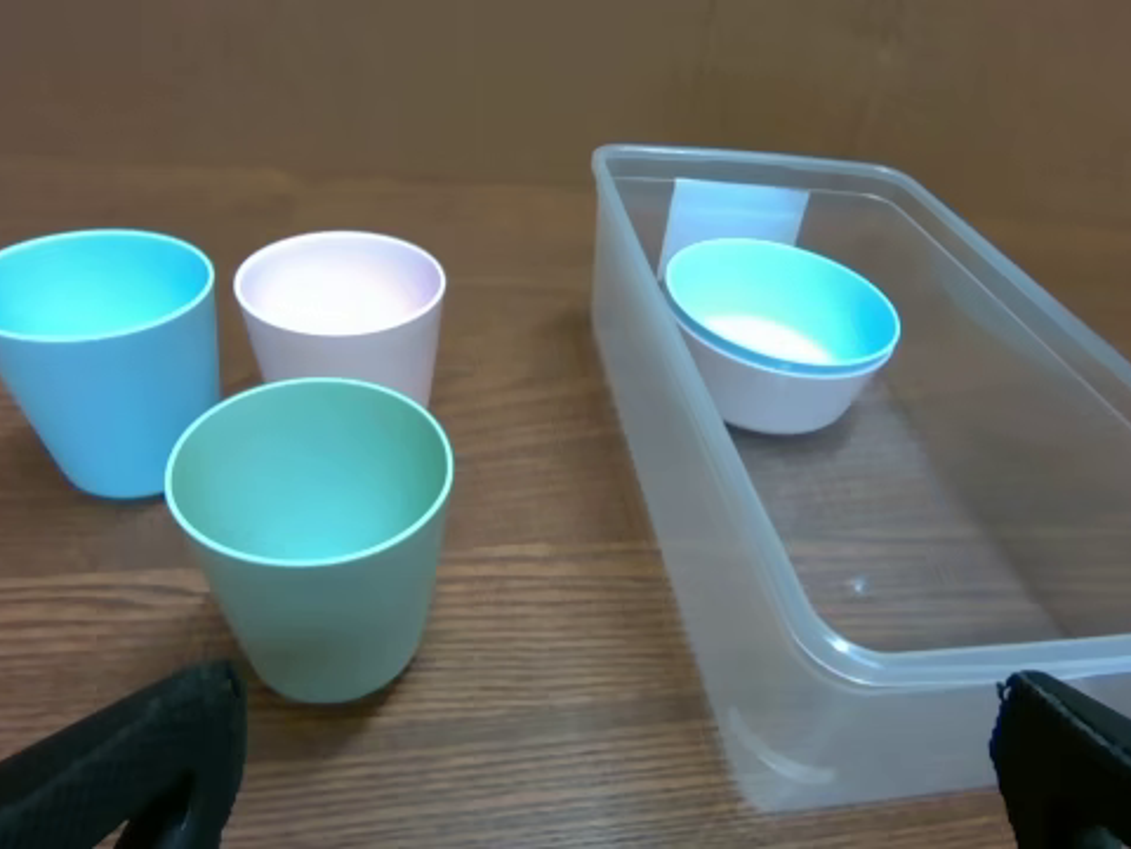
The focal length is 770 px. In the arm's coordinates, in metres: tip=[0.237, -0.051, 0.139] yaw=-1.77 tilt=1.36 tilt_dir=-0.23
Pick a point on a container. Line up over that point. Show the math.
Container: at (1014, 527)
Spot straight below the gripper: below the picture
Gap right in the picture ≈ 0.204 m
Gap up in the picture ≈ 0.192 m
Picture right, in the arm's axes = (cos(yaw), sin(yaw)) = (cos(-1.77), sin(-1.77)) = (-0.198, -0.980)
Picture up, in the arm's axes = (-sin(yaw), cos(yaw)) = (0.980, -0.198)
Move = gap right × picture right + gap up × picture up = 0.204 × (-0.198, -0.980) + 0.192 × (0.980, -0.198) = (0.148, -0.238) m
Goal = tip + move = (0.237, -0.051) + (0.148, -0.238) = (0.385, -0.289) m
Length of the move = √(0.148² + (-0.238)²) = 0.280 m
Lined up to begin with (within 0.02 m)? 0.280 ≥ 0.02, so no
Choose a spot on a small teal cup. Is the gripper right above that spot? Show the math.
Small teal cup: at (88, 305)
Spot straight below the gripper: below the picture
Gap right in the picture ≈ -0.196 m
Gap up in the picture ≈ 0.205 m
Picture right, in the arm's axes = (cos(yaw), sin(yaw)) = (cos(-1.77), sin(-1.77)) = (-0.198, -0.980)
Picture up, in the arm's axes = (-sin(yaw), cos(yaw)) = (0.980, -0.198)
Move = gap right × picture right + gap up × picture up = -0.196 × (-0.198, -0.980) + 0.205 × (0.980, -0.198) = (0.240, 0.151) m
Goal = tip + move = (0.237, -0.051) + (0.240, 0.151) = (0.477, 0.100) m
Length of the move = √(0.240² + 0.151²) = 0.284 m
Lined up (within 0.02 m)? 0.284 ≥ 0.02, so no
